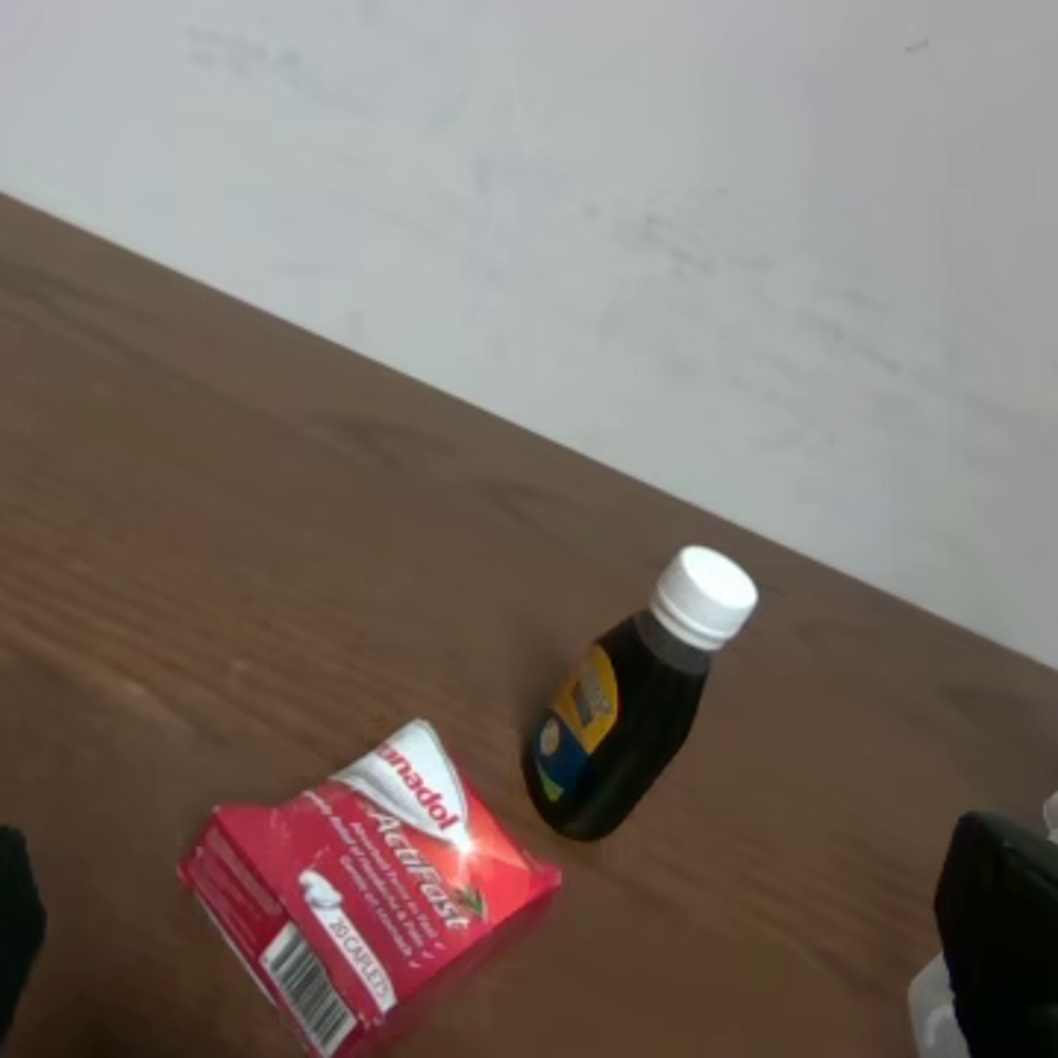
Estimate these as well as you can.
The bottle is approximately 0.04 metres in width.
